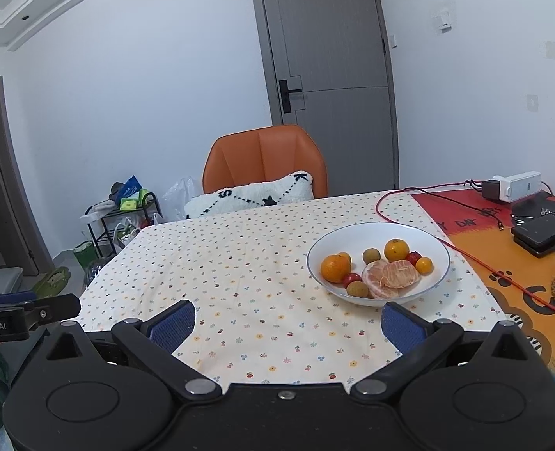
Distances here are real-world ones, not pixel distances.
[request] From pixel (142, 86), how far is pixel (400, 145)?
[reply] roughly 194.9 cm
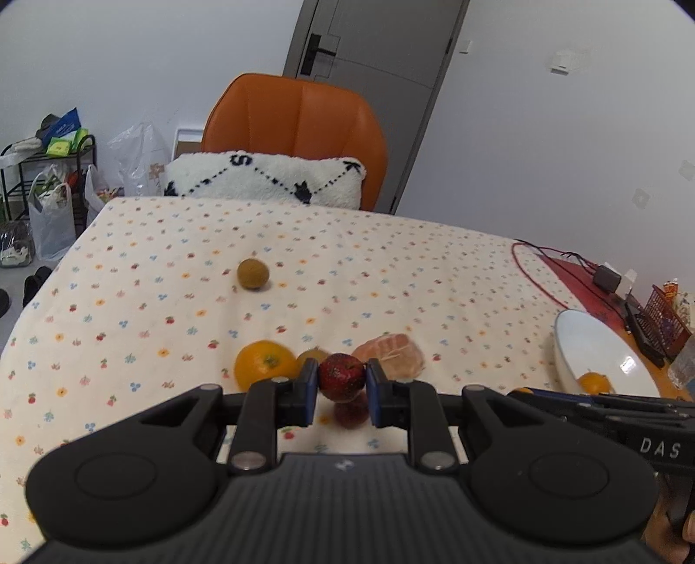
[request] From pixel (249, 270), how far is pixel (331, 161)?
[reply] roughly 59.1 cm
